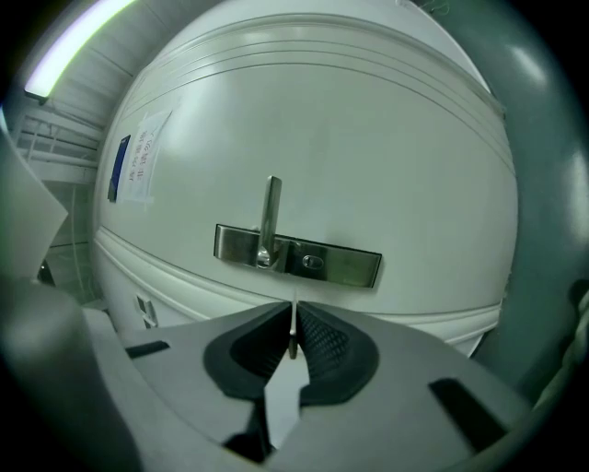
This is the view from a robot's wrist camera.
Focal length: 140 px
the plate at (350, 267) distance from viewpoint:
23.8 cm.
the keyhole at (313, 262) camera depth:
24.1 cm.
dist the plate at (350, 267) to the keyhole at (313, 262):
6.8 cm.
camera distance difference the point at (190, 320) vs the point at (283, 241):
5.9 cm.
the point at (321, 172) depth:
23.7 cm.
